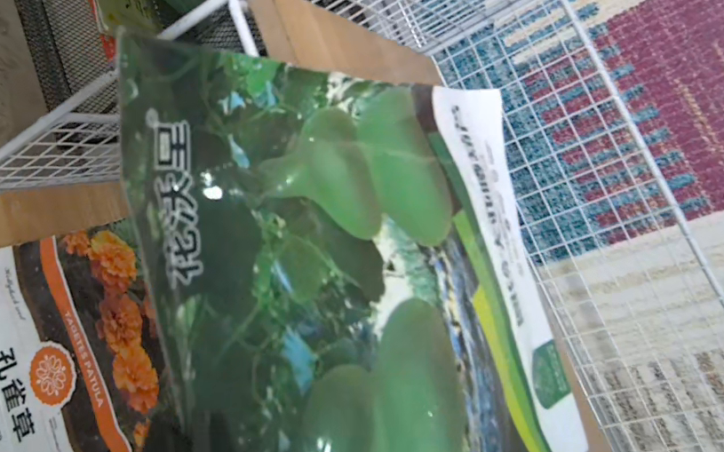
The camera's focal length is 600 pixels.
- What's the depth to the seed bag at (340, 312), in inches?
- Somewhere near 5.7 inches.
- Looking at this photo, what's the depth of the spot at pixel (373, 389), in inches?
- That's 5.9 inches.
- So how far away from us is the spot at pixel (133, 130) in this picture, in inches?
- Close to 4.2 inches.
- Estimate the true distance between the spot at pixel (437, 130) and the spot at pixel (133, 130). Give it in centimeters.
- About 11.8 centimeters apart.
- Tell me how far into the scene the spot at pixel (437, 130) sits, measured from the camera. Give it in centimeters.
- About 20.5 centimeters.
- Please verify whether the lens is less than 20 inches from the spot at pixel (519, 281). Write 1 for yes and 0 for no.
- 1
